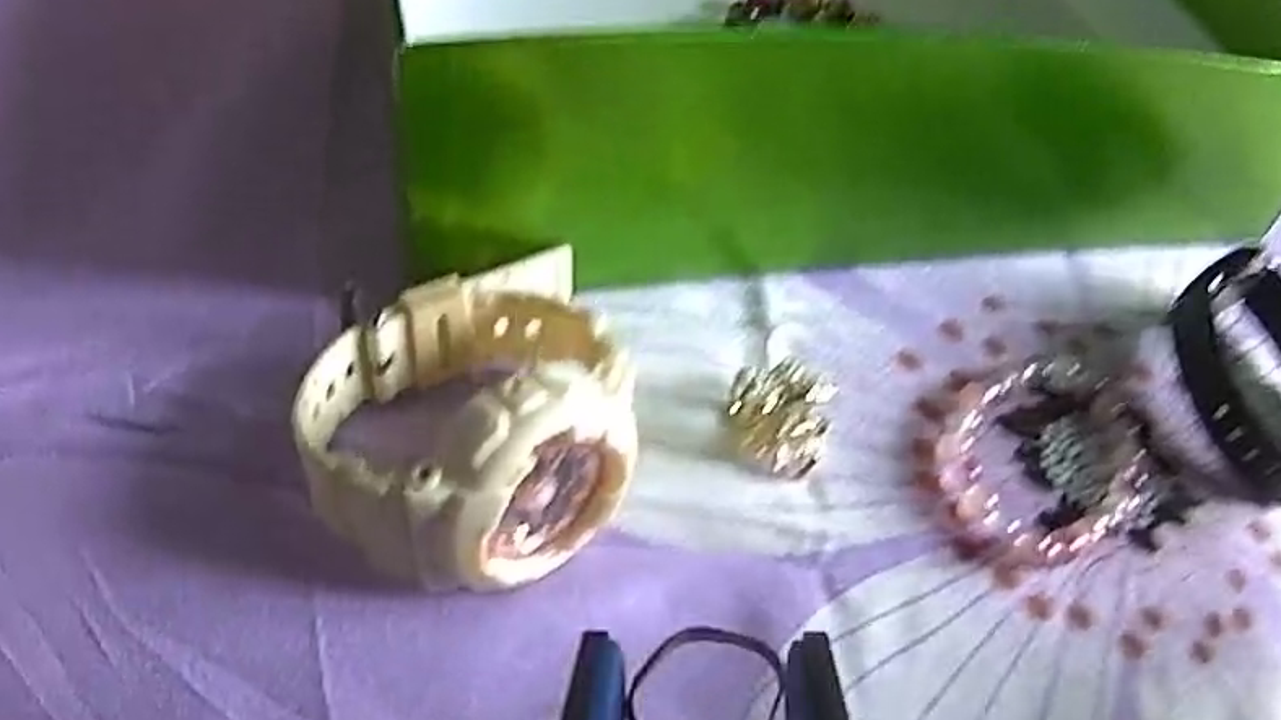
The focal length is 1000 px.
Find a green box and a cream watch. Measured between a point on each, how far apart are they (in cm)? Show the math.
Green box: at (1073, 69), depth ≈ 21.0 cm
Cream watch: at (532, 465), depth ≈ 17.0 cm
Gap across the image ≈ 14.5 cm
Depth gap = 21.0 − 17.0 = 4.0 cm
Distance = √(gap across the image² + depth gap²) = √(14.5² + 4.0²) = 15.0 cm
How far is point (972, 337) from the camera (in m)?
0.246
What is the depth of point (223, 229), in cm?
22.4
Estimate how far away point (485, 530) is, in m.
0.161
